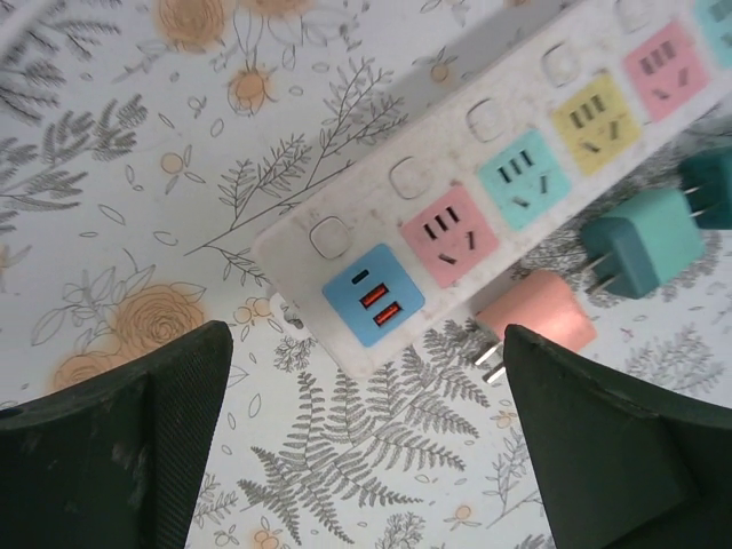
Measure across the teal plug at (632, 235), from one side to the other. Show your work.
Actual size ≈ 4.4 cm
Edge pixels: (615, 207), (662, 284)
Apparent size = √((662 − 615)² + (284 − 207)²) = 90 px
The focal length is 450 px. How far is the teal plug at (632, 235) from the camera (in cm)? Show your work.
Depth = focal length × actual size / apparent size = 450 × 4.4 / 90 = 22.0 cm
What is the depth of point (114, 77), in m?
0.19
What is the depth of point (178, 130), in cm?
20.0
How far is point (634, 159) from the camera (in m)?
0.20
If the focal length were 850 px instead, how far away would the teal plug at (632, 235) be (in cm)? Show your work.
Depth = focal length × actual size / apparent size = 850 × 4.4 / 90 = 41.6 cm
